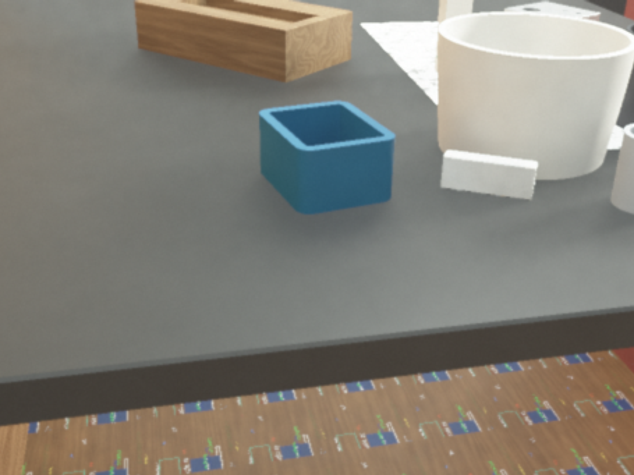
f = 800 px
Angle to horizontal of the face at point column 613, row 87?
Around 85 degrees
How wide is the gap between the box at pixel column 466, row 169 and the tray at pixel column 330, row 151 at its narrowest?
Around 0.041 m
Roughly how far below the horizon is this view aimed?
Around 27 degrees
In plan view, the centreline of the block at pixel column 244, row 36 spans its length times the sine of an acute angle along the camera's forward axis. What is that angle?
Around 36 degrees
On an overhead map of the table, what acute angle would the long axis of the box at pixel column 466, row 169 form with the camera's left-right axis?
Around 18 degrees
